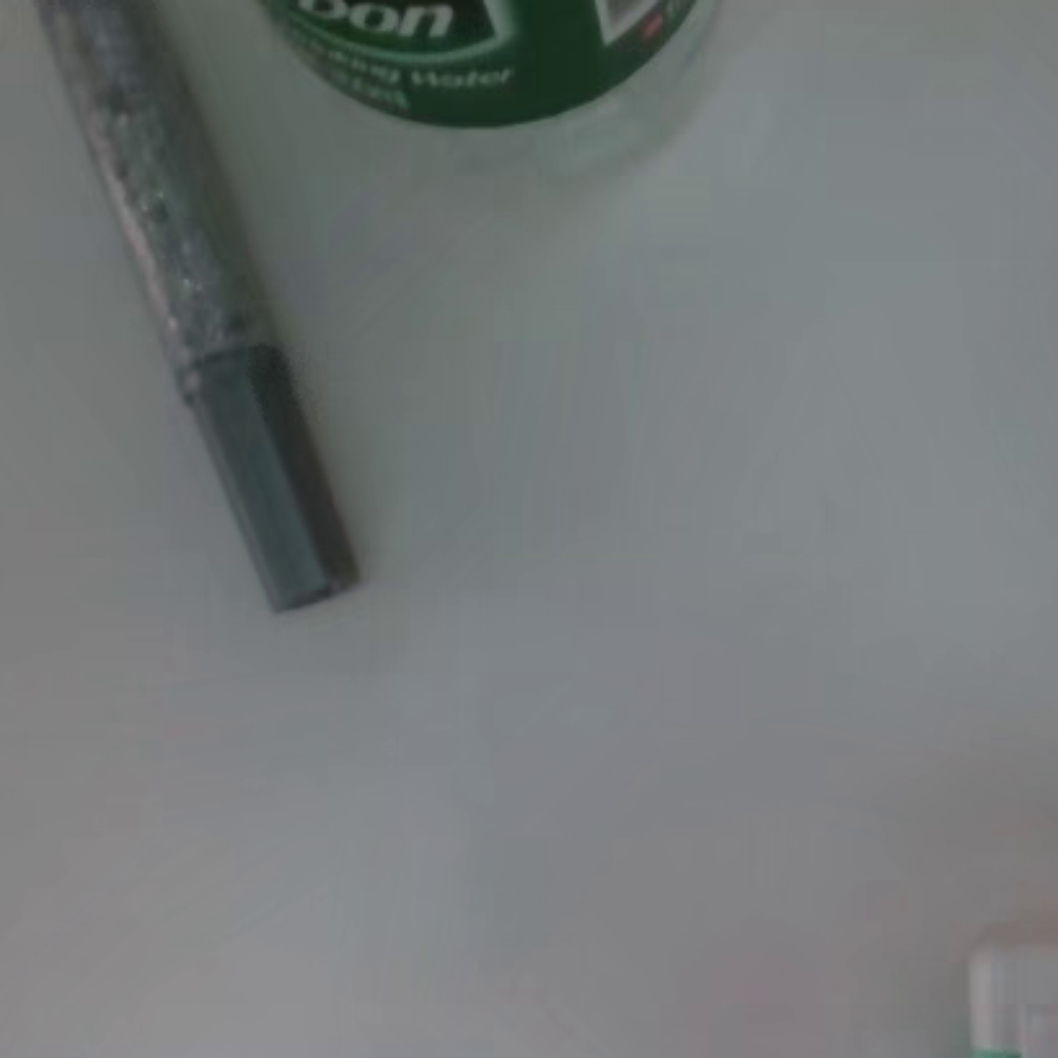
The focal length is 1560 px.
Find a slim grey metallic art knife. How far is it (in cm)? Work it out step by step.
Location: (133, 104)
Edges: (124, 233), (223, 196)
Span in the image = sqrt((223 - 124)**2 + (233 - 196)**2) = 106 px
Actual span ~ 1.3 cm
Distance = focal length * actual span / span in the image = 1560 * 1.3 / 106 = 19.1 cm
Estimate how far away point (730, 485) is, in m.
0.201
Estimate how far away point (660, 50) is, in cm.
17.7
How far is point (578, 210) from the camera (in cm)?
20.7
